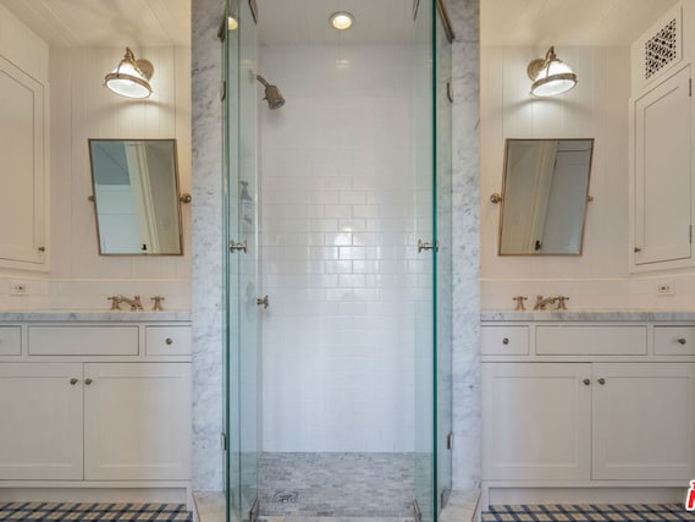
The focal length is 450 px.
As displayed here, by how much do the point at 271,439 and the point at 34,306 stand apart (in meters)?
1.53

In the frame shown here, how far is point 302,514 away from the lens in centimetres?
188

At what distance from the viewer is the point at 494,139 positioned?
105 inches

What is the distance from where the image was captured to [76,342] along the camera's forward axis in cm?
207

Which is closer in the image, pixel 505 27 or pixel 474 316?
pixel 474 316

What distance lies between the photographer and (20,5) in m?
2.38

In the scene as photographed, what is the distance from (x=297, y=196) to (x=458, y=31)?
121 centimetres

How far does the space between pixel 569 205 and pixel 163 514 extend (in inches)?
103

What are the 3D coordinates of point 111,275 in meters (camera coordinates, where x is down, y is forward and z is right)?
(0.09, 2.69, -1.38)

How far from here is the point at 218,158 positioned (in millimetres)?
2021

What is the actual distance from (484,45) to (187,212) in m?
1.99

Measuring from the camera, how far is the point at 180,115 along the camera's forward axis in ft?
8.80

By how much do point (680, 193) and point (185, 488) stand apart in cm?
277

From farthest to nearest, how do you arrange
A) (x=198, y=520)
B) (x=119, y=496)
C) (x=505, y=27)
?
1. (x=505, y=27)
2. (x=119, y=496)
3. (x=198, y=520)

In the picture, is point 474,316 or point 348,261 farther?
point 348,261

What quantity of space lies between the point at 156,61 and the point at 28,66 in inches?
26.4

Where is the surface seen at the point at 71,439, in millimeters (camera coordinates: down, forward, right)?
(797, 2052, -1233)

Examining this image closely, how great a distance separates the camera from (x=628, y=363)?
204 cm

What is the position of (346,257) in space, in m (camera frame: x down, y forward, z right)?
(-0.02, 2.65, -0.01)

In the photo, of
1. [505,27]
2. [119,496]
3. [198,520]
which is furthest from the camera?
[505,27]

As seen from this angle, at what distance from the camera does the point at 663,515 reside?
198 cm

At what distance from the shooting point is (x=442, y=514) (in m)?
1.77

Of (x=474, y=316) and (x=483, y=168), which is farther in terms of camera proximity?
(x=483, y=168)
